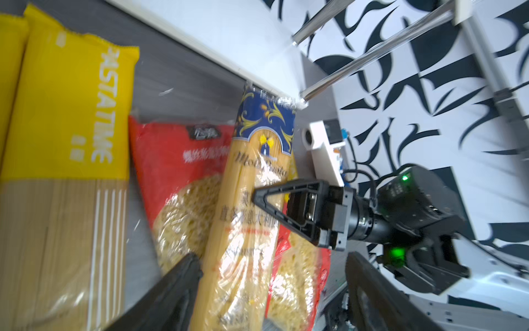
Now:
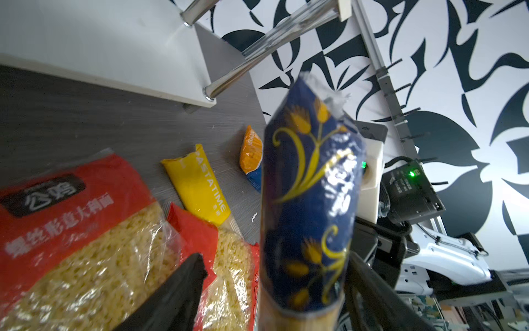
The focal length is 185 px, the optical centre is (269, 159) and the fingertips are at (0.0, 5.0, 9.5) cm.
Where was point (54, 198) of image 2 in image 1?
[207, 135]
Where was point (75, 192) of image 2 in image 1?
[216, 137]
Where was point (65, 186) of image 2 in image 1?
[212, 130]
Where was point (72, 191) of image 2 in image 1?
[215, 135]
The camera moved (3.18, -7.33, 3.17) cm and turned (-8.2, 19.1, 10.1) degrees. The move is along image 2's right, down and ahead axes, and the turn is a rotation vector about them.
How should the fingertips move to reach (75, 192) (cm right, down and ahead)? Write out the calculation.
In image 1: (216, 137)
Lens distortion: small
Corrected for the turn = (216, 137) rotated by (8.2, -19.1, -10.1) degrees = (130, 121)
Disparity in y = 121 - 192 = -71 px
Pixels from centre = 121 - 159 = -38 px
Depth = (focal length * move down - pixels from centre * move ahead) / disparity = (185 * (-7.33) - (-38) * 3.17) / (-71) = (-1356.05 - (-120.46)) / (-71) = -1235.59 / (-71) = 17.4 cm
Right of the camera = (x - centre x) * depth / focal length = (75 - 269) * 17.4 / 185 = -18.2 cm
Down from the camera = (y - centre y) * depth / focal length = (192 - 159) * 17.4 / 185 = 3.1 cm
From the fingertips = (right, down, depth) - fingertips = (-18.2, 3.1, 17.4) - (0.0, 5.0, 9.5) = (-18.2, -1.9, 7.9) cm
Would closing now pinch that exact spot? no
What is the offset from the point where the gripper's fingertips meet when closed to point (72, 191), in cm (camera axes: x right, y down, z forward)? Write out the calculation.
In image 1: (215, 135)
Lens distortion: small
Corrected for the turn = (215, 135) rotated by (8.2, -19.1, -10.1) degrees = (128, 119)
Disparity in y = 119 - 191 = -72 px
Pixels from centre = 119 - 159 = -40 px
Depth = (focal length * move down - pixels from centre * move ahead) / disparity = (185 * (-7.33) - (-40) * 3.17) / (-72) = (-1356.05 - (-126.8)) / (-72) = -1229.25 / (-72) = 17.1 cm
Right of the camera ≈ -18.3 cm
Down from the camera ≈ 2.8 cm
From the fingertips = (right, down, depth) - fingertips = (-18.3, 2.8, 17.1) - (0.0, 5.0, 9.5) = (-18.3, -2.2, 7.6) cm
Would closing now pinch that exact spot? no
